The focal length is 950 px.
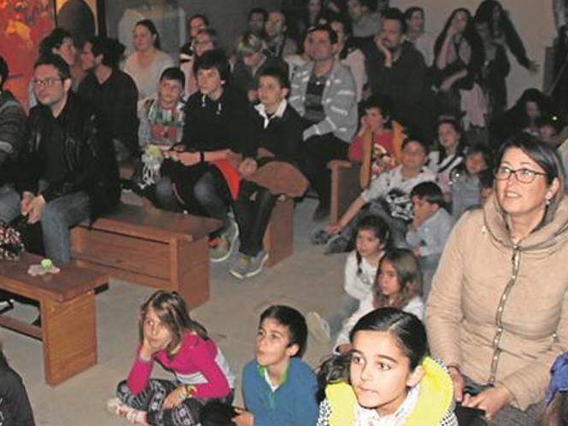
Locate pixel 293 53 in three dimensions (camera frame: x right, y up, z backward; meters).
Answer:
(0.09, 1.55, -9.31)

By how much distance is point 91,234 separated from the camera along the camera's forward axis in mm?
6188

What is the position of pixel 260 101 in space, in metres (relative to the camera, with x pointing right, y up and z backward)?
(-0.17, 0.80, -6.86)

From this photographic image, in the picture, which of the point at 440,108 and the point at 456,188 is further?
the point at 440,108

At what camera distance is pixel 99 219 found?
587cm

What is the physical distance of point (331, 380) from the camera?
118 inches

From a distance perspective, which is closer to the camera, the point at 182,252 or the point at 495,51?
the point at 182,252

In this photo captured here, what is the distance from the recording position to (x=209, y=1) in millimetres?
9890

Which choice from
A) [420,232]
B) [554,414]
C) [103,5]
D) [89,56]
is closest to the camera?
[554,414]

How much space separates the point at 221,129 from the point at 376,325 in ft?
12.3

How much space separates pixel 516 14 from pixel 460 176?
4.42 m

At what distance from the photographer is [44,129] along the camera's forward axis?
18.9 feet

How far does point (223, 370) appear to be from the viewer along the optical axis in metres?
4.34

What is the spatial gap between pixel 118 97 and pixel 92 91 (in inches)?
10.3

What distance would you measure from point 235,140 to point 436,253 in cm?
157

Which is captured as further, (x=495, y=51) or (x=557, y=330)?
(x=495, y=51)

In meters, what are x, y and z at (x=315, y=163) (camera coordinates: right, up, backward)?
(0.24, 0.37, -7.18)

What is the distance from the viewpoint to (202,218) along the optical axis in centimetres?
580

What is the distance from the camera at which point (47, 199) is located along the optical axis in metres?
5.68

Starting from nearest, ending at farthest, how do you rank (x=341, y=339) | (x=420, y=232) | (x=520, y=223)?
1. (x=520, y=223)
2. (x=341, y=339)
3. (x=420, y=232)

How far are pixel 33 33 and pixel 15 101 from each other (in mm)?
2684

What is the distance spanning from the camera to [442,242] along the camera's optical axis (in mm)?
5687

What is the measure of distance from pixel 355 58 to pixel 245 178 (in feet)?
8.03
